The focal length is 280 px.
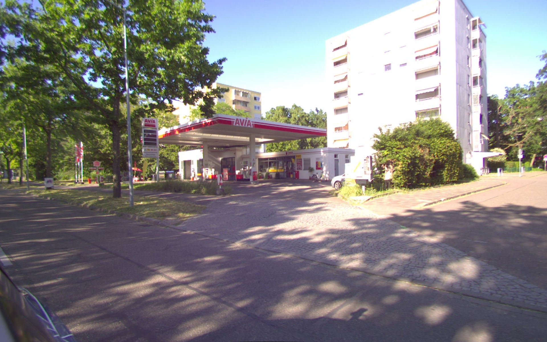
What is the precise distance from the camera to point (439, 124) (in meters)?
18.6

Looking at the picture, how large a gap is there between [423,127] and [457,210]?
1000cm

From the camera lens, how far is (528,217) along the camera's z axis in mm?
7750

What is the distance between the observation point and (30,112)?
907 inches

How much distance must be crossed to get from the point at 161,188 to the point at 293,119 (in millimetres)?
39996

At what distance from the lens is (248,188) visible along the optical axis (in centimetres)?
2068

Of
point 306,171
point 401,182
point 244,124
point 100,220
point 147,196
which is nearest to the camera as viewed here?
point 100,220

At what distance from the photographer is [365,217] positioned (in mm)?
8594

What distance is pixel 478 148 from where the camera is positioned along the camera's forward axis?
4437 centimetres

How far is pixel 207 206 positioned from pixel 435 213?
8.82 metres

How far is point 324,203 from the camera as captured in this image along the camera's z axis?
1196 cm

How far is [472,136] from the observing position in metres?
42.9

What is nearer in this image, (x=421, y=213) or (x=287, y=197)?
(x=421, y=213)

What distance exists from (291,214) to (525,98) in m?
78.9

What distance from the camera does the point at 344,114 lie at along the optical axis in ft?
163

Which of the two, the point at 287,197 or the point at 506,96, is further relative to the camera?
the point at 506,96

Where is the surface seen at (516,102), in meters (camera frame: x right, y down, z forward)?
(57.79, -15.41, 66.31)

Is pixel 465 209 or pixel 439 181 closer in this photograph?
pixel 465 209

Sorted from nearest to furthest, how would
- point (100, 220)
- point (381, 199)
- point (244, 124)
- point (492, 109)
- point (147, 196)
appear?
point (100, 220)
point (381, 199)
point (147, 196)
point (244, 124)
point (492, 109)

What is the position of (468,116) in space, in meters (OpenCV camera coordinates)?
(29.52, -7.72, 42.04)

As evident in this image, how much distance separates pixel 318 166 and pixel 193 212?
20.4 m

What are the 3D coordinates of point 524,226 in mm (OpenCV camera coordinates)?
(5988, 1291, 6673)

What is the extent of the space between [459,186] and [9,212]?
23.5 metres
